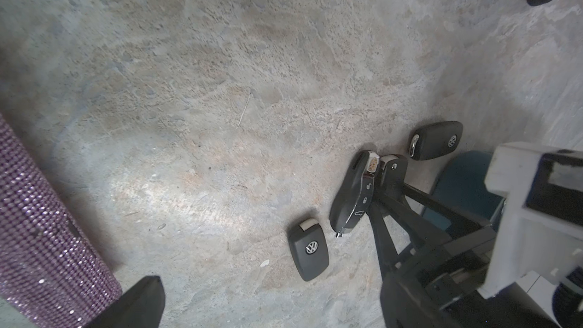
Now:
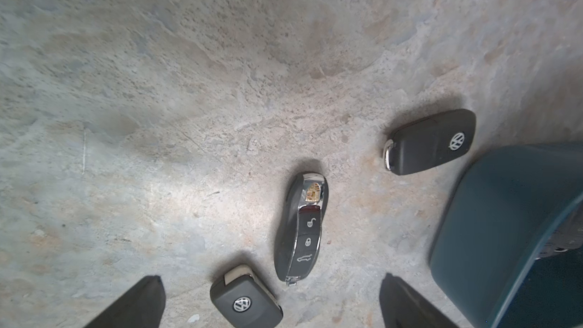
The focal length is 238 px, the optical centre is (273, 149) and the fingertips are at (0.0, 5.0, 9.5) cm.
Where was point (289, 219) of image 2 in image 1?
[353, 183]
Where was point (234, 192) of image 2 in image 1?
[320, 159]
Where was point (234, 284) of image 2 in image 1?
[310, 230]
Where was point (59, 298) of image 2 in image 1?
[183, 232]
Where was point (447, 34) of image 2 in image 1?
[453, 71]
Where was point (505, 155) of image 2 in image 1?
[471, 156]
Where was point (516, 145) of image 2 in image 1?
[475, 151]
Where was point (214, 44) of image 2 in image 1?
[339, 51]
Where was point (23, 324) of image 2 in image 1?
[148, 254]
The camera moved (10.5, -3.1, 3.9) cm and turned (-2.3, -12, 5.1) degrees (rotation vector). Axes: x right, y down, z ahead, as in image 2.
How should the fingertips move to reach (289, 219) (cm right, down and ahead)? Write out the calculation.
Same point in image 1: (353, 183)
Lens distortion: small
Corrected for the turn = (353, 183) rotated by (2.3, 12, -5.1) degrees = (416, 166)
Parallax in x = 416 - 289 = 127 px
Pixels from centre = 416 - 273 = 143 px
Depth = (focal length * move right - pixels from centre * move ahead) / parallax = (238 * 10.5 - 143 * 3.9) / 127 = (2499 - 557.7) / 127 = 1941.3 / 127 = 15.3 cm
Right of the camera ≈ 1.0 cm
Down from the camera ≈ 4.2 cm
From the fingertips = (right, down, depth) - fingertips = (1.0, 4.2, 15.3) - (0.0, 5.0, 9.5) = (1.0, -0.8, 5.8) cm
Would the fingertips close on that exact spot? no
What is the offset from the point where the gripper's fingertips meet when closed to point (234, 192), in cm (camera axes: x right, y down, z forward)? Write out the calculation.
Same point in image 1: (320, 159)
Lens distortion: small
Corrected for the turn = (320, 159) rotated by (2.3, 12, -5.1) degrees = (375, 143)
Parallax in x = 375 - 234 = 141 px
Pixels from centre = 375 - 273 = 102 px
Depth = (focal length * move right - pixels from centre * move ahead) / parallax = (238 * 10.5 - 102 * 3.9) / 141 = (2499 - 397.8) / 141 = 2101.2 / 141 = 14.9 cm
Right of the camera ≈ -2.4 cm
Down from the camera ≈ 2.5 cm
From the fingertips = (right, down, depth) - fingertips = (-2.4, 2.5, 14.9) - (0.0, 5.0, 9.5) = (-2.4, -2.5, 5.4) cm
Would the fingertips close on that exact spot? no
